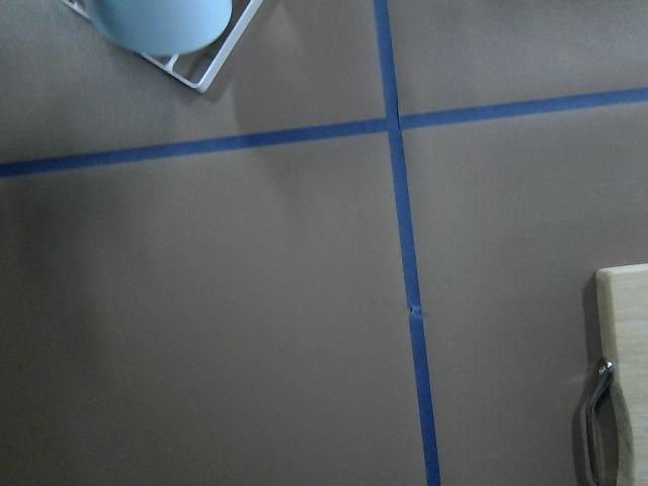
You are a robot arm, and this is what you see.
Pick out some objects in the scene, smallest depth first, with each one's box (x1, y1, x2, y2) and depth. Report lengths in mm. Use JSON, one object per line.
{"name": "light blue bowl", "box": [85, 0, 232, 55], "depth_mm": 235}
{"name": "blue tape", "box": [400, 88, 648, 130], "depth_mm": 332}
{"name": "blue tape", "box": [374, 0, 440, 486], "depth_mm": 335}
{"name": "blue tape", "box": [0, 118, 387, 179], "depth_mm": 336}
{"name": "white wire dish rack", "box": [61, 0, 263, 93], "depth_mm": 336}

